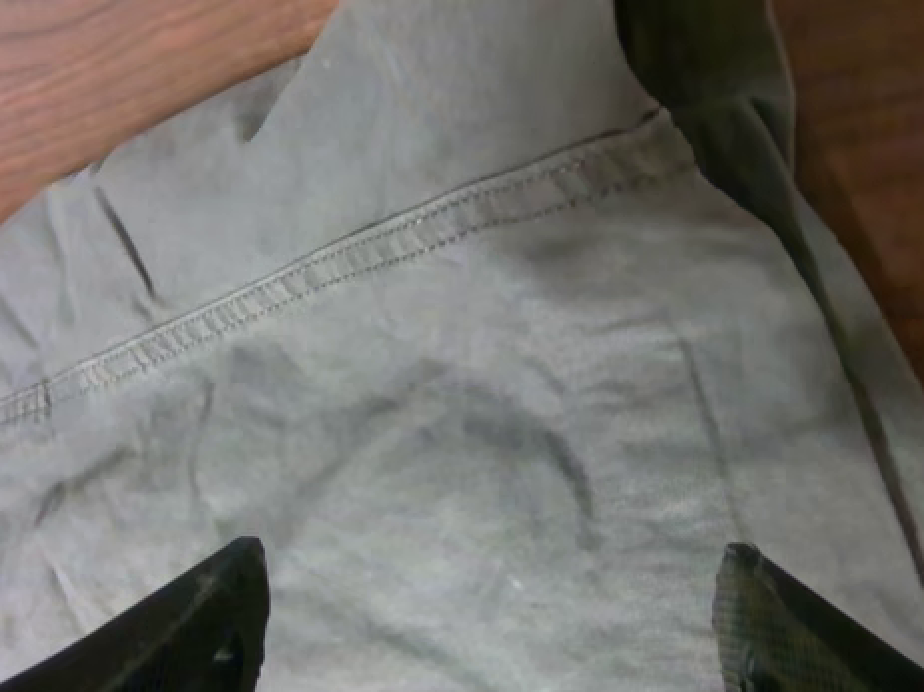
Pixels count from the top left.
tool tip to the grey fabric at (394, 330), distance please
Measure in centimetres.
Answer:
The Euclidean distance from the gripper fingertips to the grey fabric at (394, 330) is 9.3 centimetres.
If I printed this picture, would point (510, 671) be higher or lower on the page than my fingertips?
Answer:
In the picture, point (510, 671) appears lower than the fingertips.
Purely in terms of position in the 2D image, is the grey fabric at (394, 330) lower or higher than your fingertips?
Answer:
In the 2D image, the grey fabric at (394, 330) appears higher than the fingertips.
